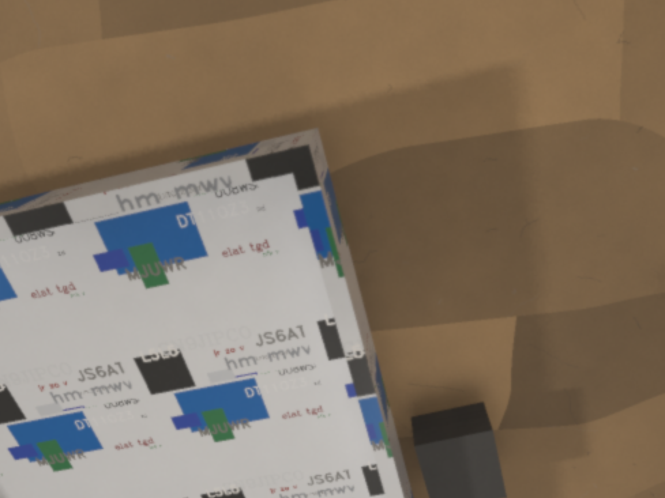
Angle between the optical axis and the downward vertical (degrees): 21
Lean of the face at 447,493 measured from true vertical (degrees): 90
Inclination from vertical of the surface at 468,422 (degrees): 0
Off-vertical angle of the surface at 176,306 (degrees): 90
